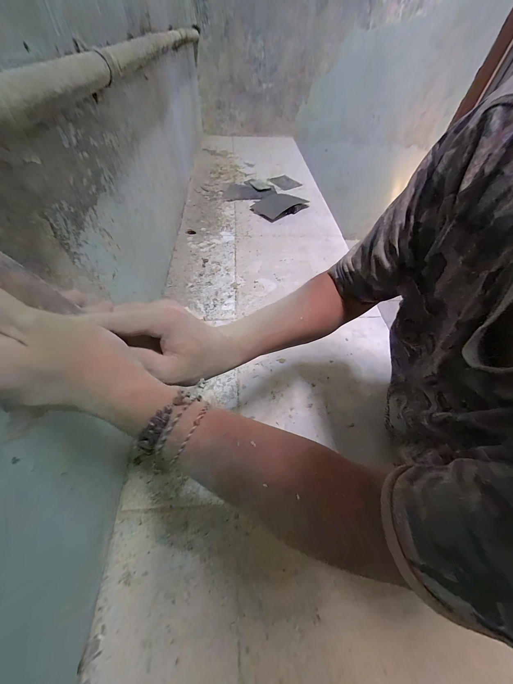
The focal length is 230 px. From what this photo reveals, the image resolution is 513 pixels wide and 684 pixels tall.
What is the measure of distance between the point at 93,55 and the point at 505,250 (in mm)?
523

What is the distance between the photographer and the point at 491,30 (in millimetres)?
1293

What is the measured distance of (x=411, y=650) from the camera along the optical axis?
29.7 centimetres

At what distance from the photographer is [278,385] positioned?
19.90 inches

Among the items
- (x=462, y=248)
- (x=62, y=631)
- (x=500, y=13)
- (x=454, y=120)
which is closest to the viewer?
(x=462, y=248)

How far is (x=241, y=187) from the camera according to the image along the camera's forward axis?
1.064 m

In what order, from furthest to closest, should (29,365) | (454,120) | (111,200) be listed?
(454,120) → (111,200) → (29,365)

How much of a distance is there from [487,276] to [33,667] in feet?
1.877

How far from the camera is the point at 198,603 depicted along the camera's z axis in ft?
1.032

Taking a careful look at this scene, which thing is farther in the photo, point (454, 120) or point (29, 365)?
point (454, 120)

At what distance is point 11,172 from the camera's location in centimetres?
21.1

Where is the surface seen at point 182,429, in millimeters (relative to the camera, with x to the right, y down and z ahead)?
(-50, 59, 156)

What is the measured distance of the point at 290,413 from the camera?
47.2 centimetres

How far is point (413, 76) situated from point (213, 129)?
1264 millimetres

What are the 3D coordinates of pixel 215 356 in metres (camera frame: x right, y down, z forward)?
(-0.038, 0.013, 0.216)

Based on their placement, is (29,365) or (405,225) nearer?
(29,365)

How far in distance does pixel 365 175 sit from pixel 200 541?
2.335 metres

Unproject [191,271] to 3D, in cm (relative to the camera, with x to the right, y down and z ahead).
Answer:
(-19.9, -21.6, 71.3)

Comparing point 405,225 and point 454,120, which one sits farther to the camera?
point 454,120

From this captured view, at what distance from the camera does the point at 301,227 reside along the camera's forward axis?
89.7 centimetres

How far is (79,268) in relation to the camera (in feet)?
0.990

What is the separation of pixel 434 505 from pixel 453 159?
0.266 m

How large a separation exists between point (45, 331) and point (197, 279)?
0.589m
